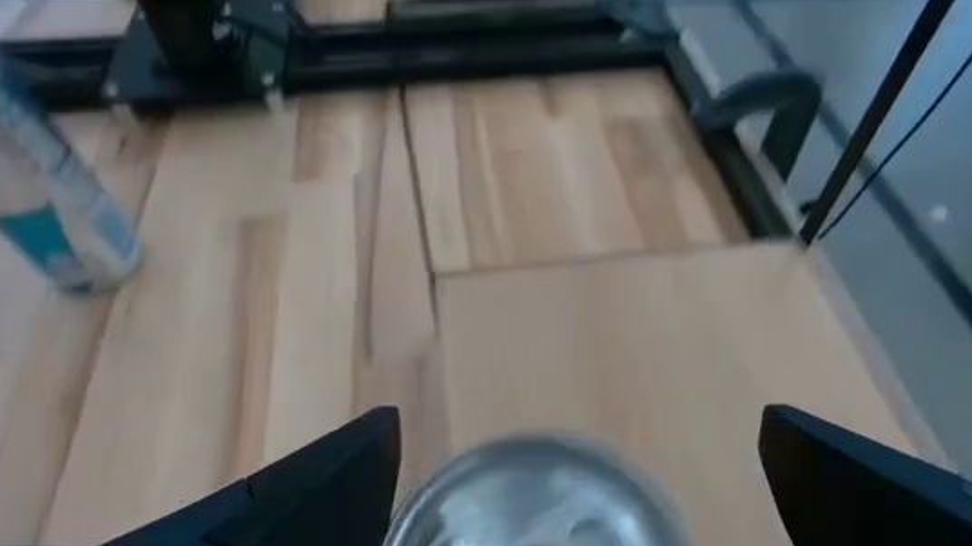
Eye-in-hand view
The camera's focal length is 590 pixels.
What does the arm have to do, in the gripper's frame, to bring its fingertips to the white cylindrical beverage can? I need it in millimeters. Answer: 255mm left, 21mm up and 190mm forward.
